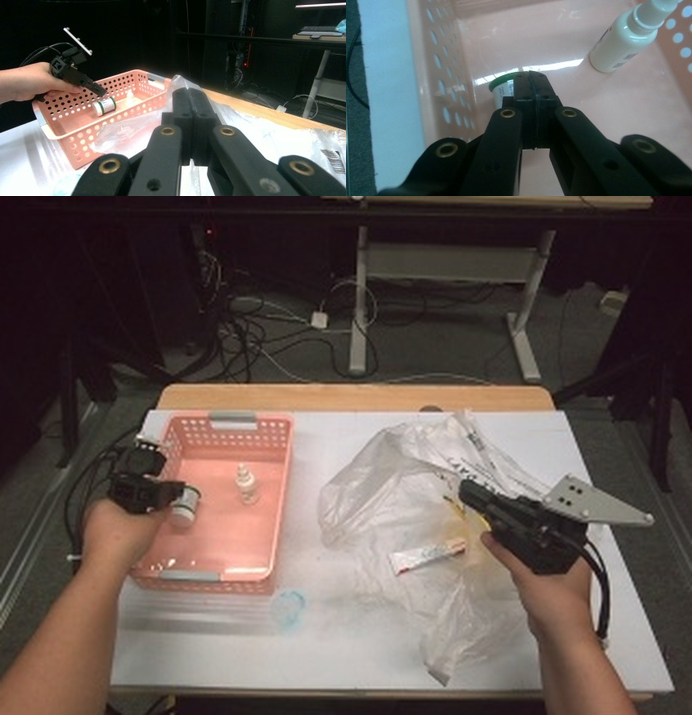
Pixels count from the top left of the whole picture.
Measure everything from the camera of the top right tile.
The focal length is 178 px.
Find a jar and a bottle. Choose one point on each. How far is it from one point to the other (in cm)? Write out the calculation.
Jar: at (502, 90), depth ≈ 12.3 cm
Bottle: at (620, 39), depth ≈ 12.9 cm
Offset in the image plane ≈ 9.4 cm
Depth offset = 12.9 - 12.3 = 0.6 cm
Total distance = √(offset in the image plane² + depth offset²) = √(9.4² + 0.6²) = 9.4 cm
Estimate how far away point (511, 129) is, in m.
0.069
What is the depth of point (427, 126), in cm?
8.1
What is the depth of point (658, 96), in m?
0.169
